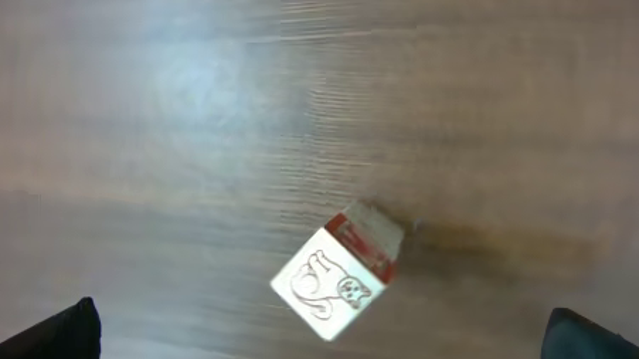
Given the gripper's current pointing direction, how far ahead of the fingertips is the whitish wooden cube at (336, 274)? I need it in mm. Along the gripper's pointing direction, the whitish wooden cube at (336, 274) lies ahead of the fingertips by 57 mm.
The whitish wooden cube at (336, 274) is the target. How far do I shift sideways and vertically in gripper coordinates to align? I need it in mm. Aligning the claw with the whitish wooden cube at (336, 274) in the end effector's frame takes 5 mm right and 31 mm down.
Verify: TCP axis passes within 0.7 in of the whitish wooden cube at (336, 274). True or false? False.
